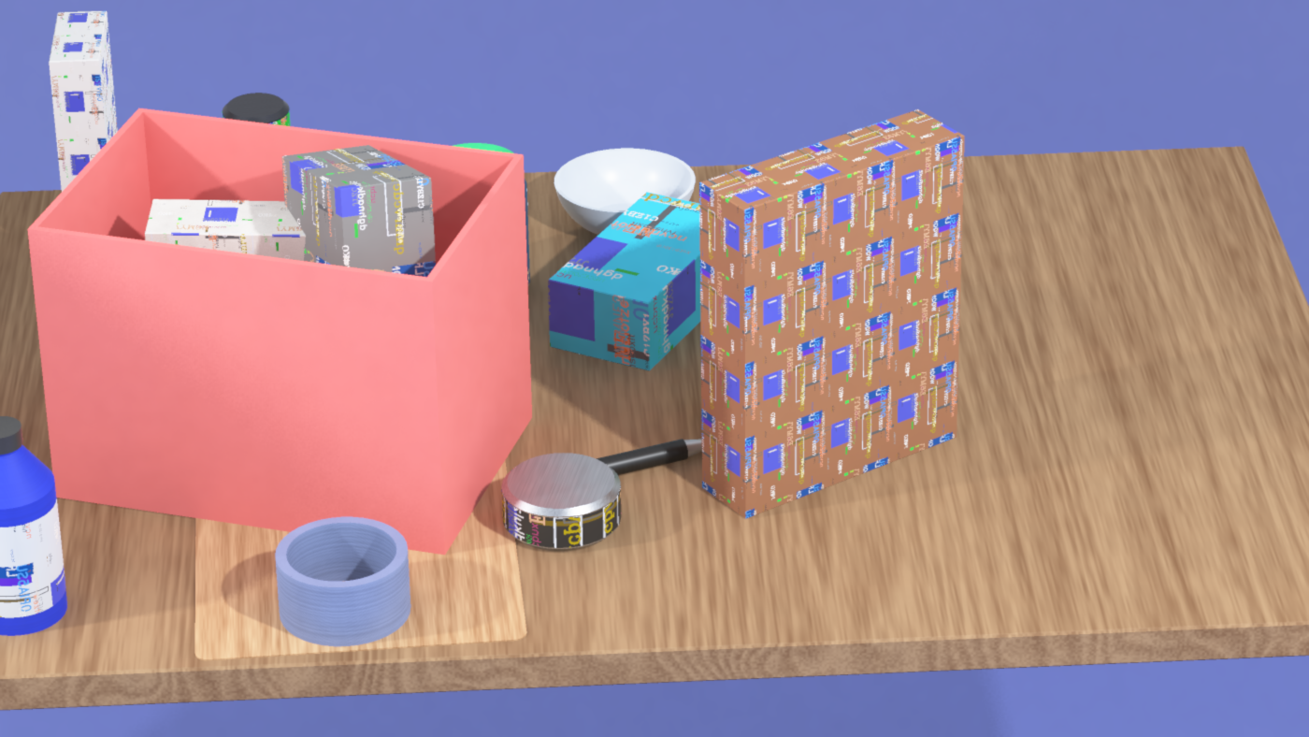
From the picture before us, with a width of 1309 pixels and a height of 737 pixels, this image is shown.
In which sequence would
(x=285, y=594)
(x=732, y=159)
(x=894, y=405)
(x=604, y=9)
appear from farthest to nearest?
(x=604, y=9) > (x=732, y=159) > (x=894, y=405) > (x=285, y=594)

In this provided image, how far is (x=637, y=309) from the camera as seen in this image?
3.06 metres

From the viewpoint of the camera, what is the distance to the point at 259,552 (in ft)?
9.38

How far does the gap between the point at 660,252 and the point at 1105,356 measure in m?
0.35

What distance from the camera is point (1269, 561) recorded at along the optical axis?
2.83m

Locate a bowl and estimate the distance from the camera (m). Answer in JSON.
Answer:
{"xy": [618, 183], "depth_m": 3.317}

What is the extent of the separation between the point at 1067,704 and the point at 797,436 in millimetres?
1428

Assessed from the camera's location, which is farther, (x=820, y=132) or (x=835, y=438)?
(x=820, y=132)

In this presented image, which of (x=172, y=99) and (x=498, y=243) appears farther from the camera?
(x=172, y=99)

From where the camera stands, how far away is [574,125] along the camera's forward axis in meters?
5.46

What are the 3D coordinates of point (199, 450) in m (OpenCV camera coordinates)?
(-0.324, 0.058, 2.869)

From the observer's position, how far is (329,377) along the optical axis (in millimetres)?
2805

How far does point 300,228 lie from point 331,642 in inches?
12.58

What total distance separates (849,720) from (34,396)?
138.8 centimetres

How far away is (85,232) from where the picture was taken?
9.528 ft

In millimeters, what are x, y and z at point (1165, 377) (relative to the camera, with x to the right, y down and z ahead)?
(389, 7, 3058)

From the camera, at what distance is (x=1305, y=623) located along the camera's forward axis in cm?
276.3

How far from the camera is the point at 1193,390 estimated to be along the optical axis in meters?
3.04
